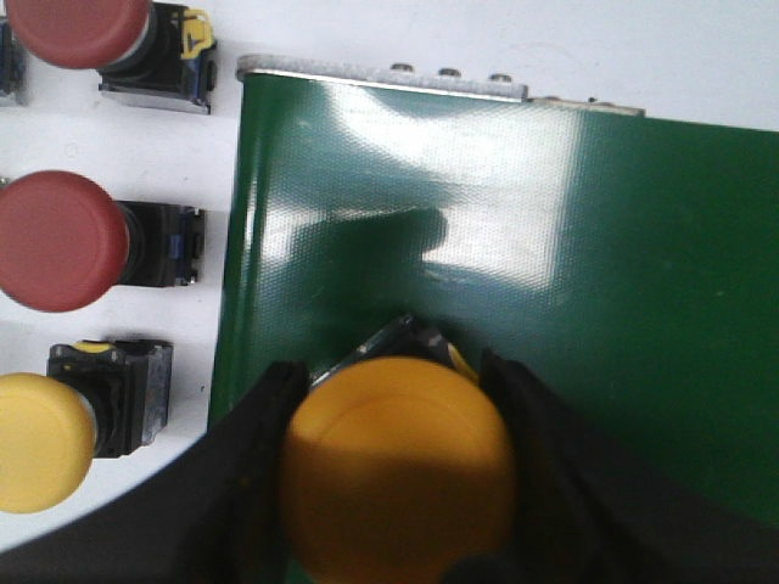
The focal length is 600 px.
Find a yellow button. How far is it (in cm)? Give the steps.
Pixel: (401, 467)
Opposite edges: (281, 470), (514, 470)
Size in pixels = 514 - 281 = 233 px
Actual size ≈ 3.8 cm
Distance = focal length × actual size / size in pixels = 600 × 3.8 / 233 = 9.8 cm
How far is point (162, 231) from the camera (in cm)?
19.7
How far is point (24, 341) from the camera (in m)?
0.233
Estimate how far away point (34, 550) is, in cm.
6.1
